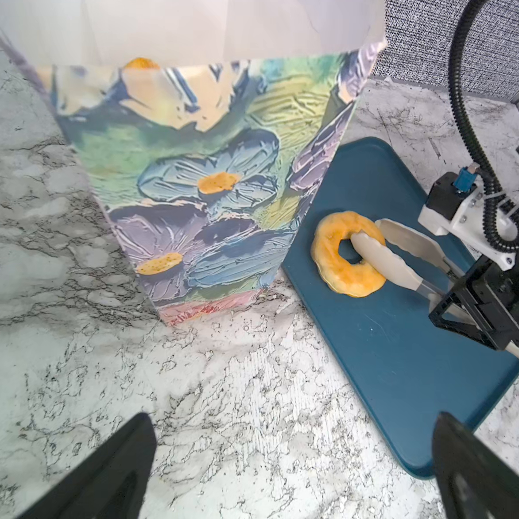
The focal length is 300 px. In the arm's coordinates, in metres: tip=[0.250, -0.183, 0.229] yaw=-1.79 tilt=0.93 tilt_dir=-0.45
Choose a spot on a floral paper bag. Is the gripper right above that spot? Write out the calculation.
Floral paper bag: at (205, 139)
Spot straight below the gripper: (222, 415)
Gap right in the image ≈ -0.035 m
Gap up in the image ≈ 0.087 m
Image right, in the arm's axes = (cos(yaw), sin(yaw)) = (cos(-1.79), sin(-1.79)) = (-0.217, -0.976)
Image up, in the arm's axes = (-sin(yaw), cos(yaw)) = (0.976, -0.217)
Move = gap right × image right + gap up × image up = -0.035 × (-0.217, -0.976) + 0.087 × (0.976, -0.217) = (0.093, 0.015) m
New position = tip + move = (0.250, -0.183) + (0.093, 0.015) = (0.343, -0.168) m
Length of the move = √(0.093² + 0.015²) = 0.094 m
Lined up (within 0.02 m)? 0.094 ≥ 0.02, so no
